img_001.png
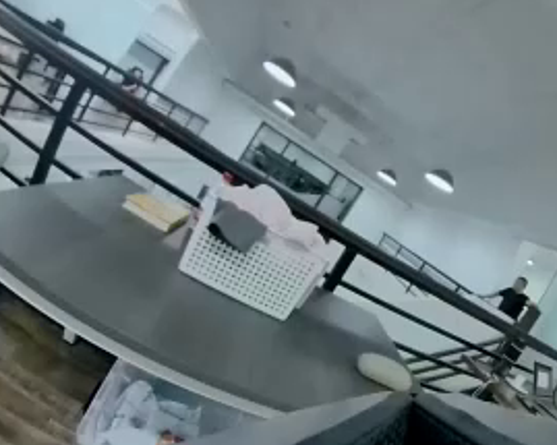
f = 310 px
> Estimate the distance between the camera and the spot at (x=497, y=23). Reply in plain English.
Measured from the camera, the spot at (x=497, y=23) is 2.38 metres away.
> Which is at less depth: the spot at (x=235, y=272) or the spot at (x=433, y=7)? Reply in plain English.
Out of the spot at (x=235, y=272) and the spot at (x=433, y=7), closest to the camera is the spot at (x=235, y=272).
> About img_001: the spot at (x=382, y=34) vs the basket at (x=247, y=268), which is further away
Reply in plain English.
Comparing the basket at (x=247, y=268) and the spot at (x=382, y=34), the more distant object is the spot at (x=382, y=34).
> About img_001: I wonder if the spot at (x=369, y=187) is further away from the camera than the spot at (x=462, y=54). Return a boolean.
True
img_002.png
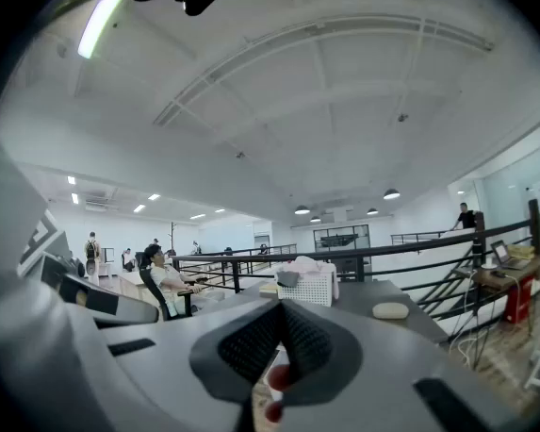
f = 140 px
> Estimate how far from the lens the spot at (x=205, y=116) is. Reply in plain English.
From the viewpoint of this photo, the spot at (x=205, y=116) is 2.36 metres away.
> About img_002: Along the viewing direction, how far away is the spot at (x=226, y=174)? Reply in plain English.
The depth of the spot at (x=226, y=174) is 3.59 metres.
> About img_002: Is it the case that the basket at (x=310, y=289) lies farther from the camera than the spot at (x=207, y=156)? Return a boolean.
False
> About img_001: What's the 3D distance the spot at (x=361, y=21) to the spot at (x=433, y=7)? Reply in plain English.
In the real scene, the spot at (x=361, y=21) and the spot at (x=433, y=7) are separated by 1.18 metres, point to point.
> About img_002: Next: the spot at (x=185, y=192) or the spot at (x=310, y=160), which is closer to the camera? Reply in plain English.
Of the two, the spot at (x=185, y=192) and the spot at (x=310, y=160), the one nearest the camera is the spot at (x=185, y=192).
